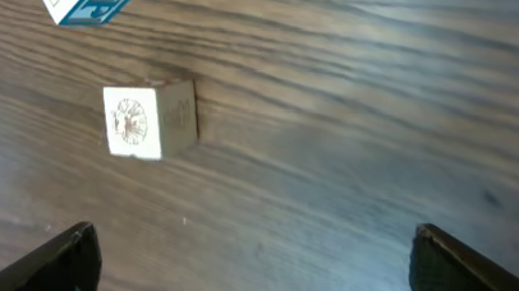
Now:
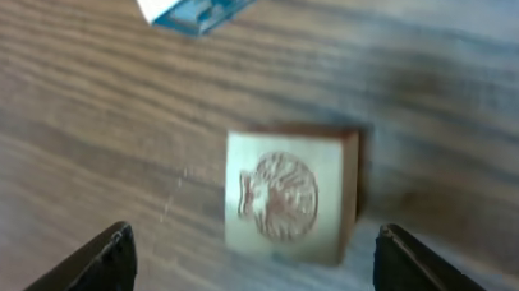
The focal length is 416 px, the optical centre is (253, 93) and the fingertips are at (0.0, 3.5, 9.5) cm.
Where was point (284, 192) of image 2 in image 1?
[131, 119]
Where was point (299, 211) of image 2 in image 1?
[139, 128]
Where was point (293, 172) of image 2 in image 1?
[133, 108]
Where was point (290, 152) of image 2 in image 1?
[131, 98]
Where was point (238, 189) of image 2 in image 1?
[111, 119]
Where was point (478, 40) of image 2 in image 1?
[249, 18]
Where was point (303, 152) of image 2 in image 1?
[137, 97]
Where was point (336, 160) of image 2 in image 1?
[153, 99]
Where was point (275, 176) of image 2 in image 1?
[126, 111]
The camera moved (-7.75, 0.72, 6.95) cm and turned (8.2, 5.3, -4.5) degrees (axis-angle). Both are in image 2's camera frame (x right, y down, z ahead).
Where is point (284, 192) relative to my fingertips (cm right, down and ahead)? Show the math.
Same point in image 1: (131, 119)
Lens distortion: small
With the camera's turn undone = (131, 119) rotated by (-8.2, -5.3, 4.5) degrees = (81, 170)
Parallax in x = 81 − 284 = -203 px
Pixels from centre = 81 − 253 = -172 px
Depth = (focal length × move right − pixels from centre × move ahead) ÷ parallax = (416 × (-7.75) − (-172) × 6.95) ÷ (-203) = (-3224 − (-1195.4)) ÷ (-203) = -2028.6 ÷ (-203) = 10.0 cm
Right of the camera = (x − centre x) × depth ÷ focal length = (284 − 253) × 10.0 ÷ 416 = 0.7 cm
Down from the camera = (y − centre y) × depth ÷ focal length = (192 − 93) × 10.0 ÷ 416 = 2.4 cm
Offset = (right, down, depth) − fingertips = (0.7, 2.4, 10.0) − (0.0, 3.5, 9.5) = (0.7, -1.1, 0.5) cm
If I closed now, would that point be between the fingertips? maybe
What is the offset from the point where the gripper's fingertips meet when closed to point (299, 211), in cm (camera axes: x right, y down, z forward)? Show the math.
Same point in image 1: (139, 128)
Lens distortion: small
With the camera's turn undone = (139, 128) rotated by (-8.2, -5.3, 4.5) degrees = (88, 180)
Parallax in x = 88 − 299 = -211 px
Pixels from centre = 88 − 253 = -165 px
Depth = (focal length × move right − pixels from centre × move ahead) ÷ parallax = (416 × (-7.75) − (-165) × 6.95) ÷ (-211) = (-3224 − (-1146.75)) ÷ (-211) = -2077.25 ÷ (-211) = 9.8 cm
Right of the camera = (x − centre x) × depth ÷ focal length = (299 − 253) × 9.8 ÷ 416 = 1.1 cm
Down from the camera = (y − centre y) × depth ÷ focal length = (211 − 93) × 9.8 ÷ 416 = 2.8 cm
Offset = (right, down, depth) − fingertips = (1.1, 2.8, 9.8) − (0.0, 3.5, 9.5) = (1.1, -0.7, 0.3) cm
If I closed now, would that point be between the fingertips? maybe
